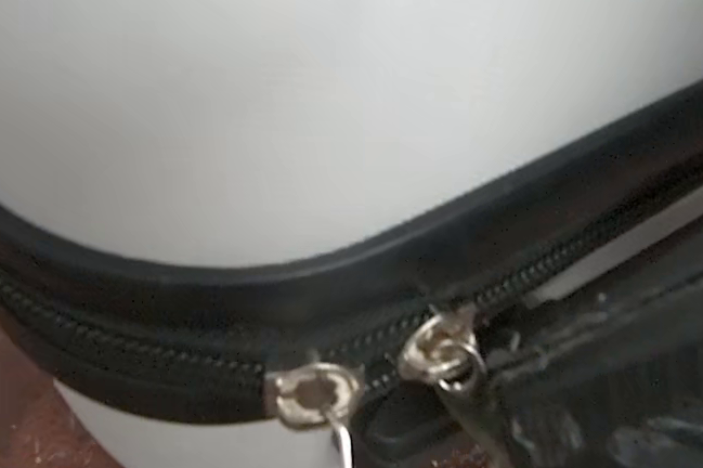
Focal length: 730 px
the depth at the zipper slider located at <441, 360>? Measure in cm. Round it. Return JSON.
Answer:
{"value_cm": 11}
